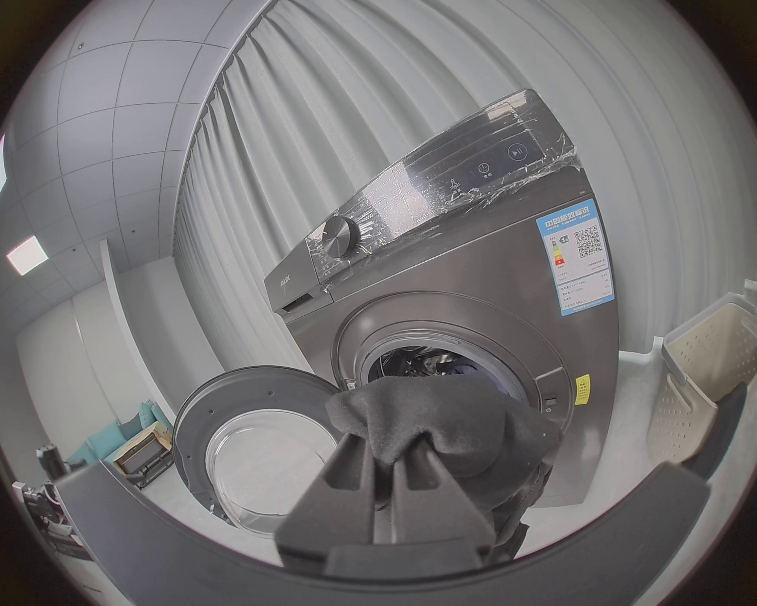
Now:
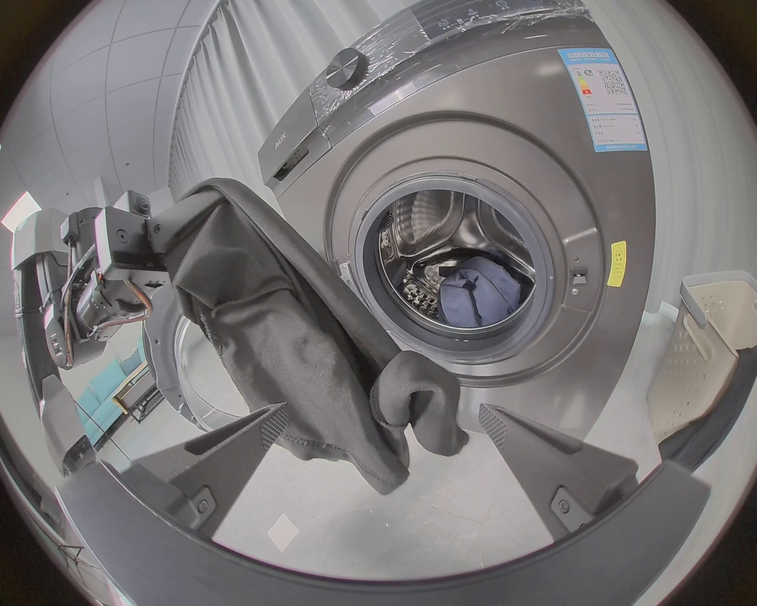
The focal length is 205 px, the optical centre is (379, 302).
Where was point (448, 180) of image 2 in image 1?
[434, 340]
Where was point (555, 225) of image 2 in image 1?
[527, 369]
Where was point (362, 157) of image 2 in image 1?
[361, 312]
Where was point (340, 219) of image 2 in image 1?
[345, 352]
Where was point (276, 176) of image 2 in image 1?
[284, 308]
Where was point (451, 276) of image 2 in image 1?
[448, 374]
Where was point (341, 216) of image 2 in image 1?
[346, 350]
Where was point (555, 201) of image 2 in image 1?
[525, 353]
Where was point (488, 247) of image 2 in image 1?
hidden
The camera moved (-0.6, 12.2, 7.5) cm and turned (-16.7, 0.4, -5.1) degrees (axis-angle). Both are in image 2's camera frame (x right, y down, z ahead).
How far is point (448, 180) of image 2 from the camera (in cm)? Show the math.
Match in image 1: (434, 340)
Lens distortion: too large to triangulate
Depth by eye ≈ 21.4 cm
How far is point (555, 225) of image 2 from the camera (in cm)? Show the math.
Match in image 1: (527, 369)
Lens distortion: too large to triangulate
Depth by eye ≈ 17.7 cm
